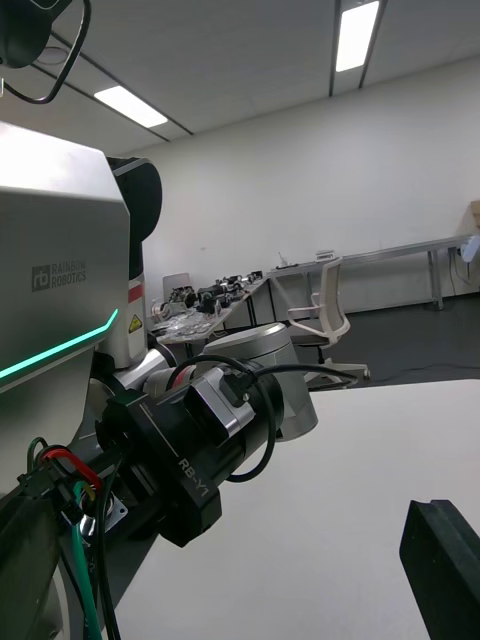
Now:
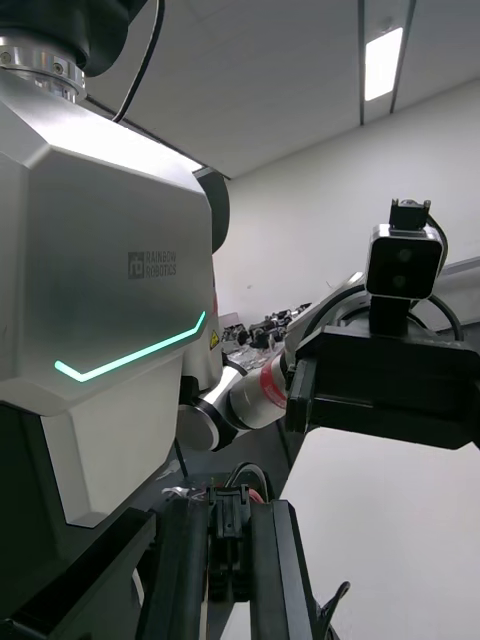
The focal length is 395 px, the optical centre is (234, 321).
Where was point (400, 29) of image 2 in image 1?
[376, 4]
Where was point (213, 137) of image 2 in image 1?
[177, 87]
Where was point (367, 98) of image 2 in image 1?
[338, 69]
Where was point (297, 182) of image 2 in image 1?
[260, 147]
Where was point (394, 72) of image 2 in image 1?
[367, 46]
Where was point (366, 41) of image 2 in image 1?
[342, 9]
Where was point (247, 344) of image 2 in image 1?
[194, 307]
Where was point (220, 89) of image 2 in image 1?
[188, 36]
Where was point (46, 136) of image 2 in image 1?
out of view
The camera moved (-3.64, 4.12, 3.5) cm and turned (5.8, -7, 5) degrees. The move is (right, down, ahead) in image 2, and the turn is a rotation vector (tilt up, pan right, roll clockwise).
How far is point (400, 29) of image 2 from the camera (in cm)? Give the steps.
Match in image 1: (376, 4)
Lens distortion: too large to triangulate
Depth ≈ 287.9 cm
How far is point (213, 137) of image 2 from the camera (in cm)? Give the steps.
Match in image 1: (177, 87)
Lens distortion: small
With the camera's turn undone = (177, 87) rotated by (-5.8, 7, -5) degrees = (210, 144)
Parallax in y = 144 − 137 = 7 px, too small to triangulate
Depth ≈ 382.4 cm
